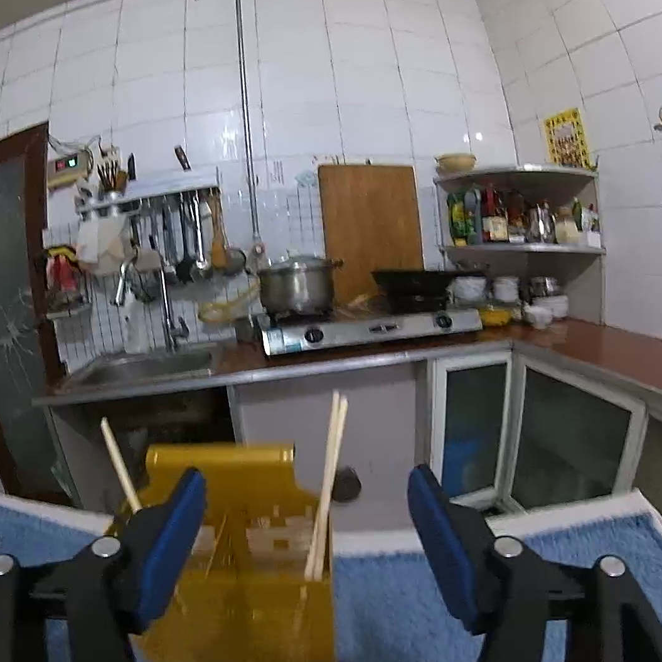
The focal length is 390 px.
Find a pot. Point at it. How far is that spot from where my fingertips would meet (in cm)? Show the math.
Where the fingertips would meet: pixel (307, 475), depth: about 12.9 cm
Pot: pixel (298, 283), depth: about 117.7 cm
Ahead = object depth - fingertip depth = 117.7 - 12.9 = 104.8 cm
Right of the fingertips: about -2.0 cm
Down from the fingertips: about -30.0 cm
Straight-line distance = sqrt(ahead^2 + right^2 + down^2) = sqrt(104.8^2 + (-2.0)^2 + (-30.0)^2) = 109.0 cm
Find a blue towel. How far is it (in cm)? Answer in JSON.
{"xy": [406, 660], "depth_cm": 22.6}
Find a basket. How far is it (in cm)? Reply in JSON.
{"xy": [242, 615], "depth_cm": 19.1}
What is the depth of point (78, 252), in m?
1.227
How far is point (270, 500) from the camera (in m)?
0.252
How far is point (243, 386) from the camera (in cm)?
106.7
